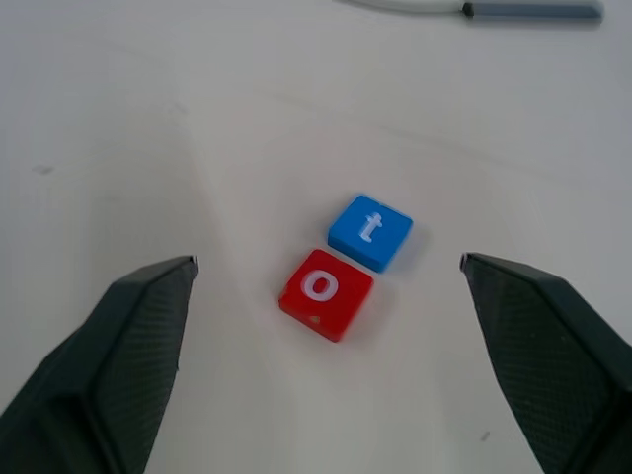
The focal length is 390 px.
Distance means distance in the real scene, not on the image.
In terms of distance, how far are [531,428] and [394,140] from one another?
0.636ft

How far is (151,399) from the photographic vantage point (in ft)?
0.238

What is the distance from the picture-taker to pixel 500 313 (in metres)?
0.085

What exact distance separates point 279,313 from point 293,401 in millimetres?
39

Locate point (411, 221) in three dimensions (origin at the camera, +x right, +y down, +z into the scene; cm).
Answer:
(4.9, -0.7, 19.1)

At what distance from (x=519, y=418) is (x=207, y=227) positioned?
0.159 meters

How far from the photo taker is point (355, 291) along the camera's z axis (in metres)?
0.169

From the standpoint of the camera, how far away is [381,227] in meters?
0.189

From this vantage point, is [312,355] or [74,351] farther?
[312,355]

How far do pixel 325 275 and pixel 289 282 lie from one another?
0.053 feet

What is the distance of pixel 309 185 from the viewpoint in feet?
0.719

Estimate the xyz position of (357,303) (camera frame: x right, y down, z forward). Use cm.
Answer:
(2.0, 2.9, 16.7)

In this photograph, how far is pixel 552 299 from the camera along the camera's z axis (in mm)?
70

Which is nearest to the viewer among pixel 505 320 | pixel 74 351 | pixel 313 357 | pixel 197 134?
pixel 74 351

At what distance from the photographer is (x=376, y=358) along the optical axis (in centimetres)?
16.4

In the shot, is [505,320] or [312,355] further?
[312,355]

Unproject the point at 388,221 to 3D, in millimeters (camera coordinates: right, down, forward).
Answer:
(38, -7, 191)

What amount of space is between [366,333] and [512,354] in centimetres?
9.6

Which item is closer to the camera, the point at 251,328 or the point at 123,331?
the point at 123,331

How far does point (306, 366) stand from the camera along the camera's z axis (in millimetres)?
163

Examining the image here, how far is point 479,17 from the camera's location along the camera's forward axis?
32.0 cm

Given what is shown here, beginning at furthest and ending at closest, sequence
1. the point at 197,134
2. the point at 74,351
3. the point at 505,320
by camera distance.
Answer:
the point at 197,134, the point at 505,320, the point at 74,351
